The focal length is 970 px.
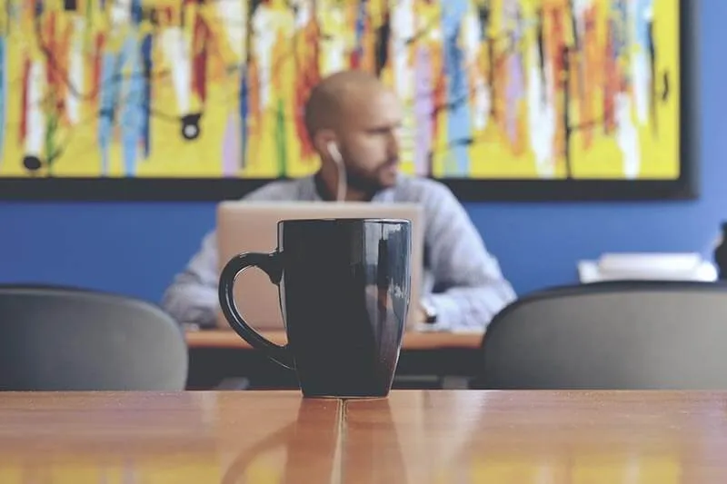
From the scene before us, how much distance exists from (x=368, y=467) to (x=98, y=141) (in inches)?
116

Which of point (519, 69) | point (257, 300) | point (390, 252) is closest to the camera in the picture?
point (390, 252)

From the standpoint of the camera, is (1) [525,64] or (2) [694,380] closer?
(2) [694,380]

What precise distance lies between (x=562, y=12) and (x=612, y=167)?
0.53 meters

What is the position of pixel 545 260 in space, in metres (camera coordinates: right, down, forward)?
(0.59, 0.06, 3.17)

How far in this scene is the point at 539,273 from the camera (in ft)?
10.4

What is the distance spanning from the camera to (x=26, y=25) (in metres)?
3.20

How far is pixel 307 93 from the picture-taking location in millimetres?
3188

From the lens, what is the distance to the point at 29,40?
3.20 meters

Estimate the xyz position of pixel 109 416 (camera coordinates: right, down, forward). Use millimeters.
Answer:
(-141, 97, 538)

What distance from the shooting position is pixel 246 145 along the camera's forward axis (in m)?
3.18

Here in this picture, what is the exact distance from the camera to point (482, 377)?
1.48 meters

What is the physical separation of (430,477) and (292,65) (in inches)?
114

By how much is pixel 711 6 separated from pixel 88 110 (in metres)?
2.09

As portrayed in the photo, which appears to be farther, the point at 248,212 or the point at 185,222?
the point at 185,222

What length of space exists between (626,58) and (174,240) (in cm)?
160

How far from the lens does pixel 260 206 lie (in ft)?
6.24

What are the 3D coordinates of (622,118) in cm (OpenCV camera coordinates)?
(85, -41, 318)

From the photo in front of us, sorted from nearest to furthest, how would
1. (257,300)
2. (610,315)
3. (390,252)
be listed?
(390,252)
(610,315)
(257,300)

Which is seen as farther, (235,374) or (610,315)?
(235,374)

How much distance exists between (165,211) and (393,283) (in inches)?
106

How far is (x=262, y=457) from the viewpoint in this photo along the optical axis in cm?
42

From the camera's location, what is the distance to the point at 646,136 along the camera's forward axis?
3189mm
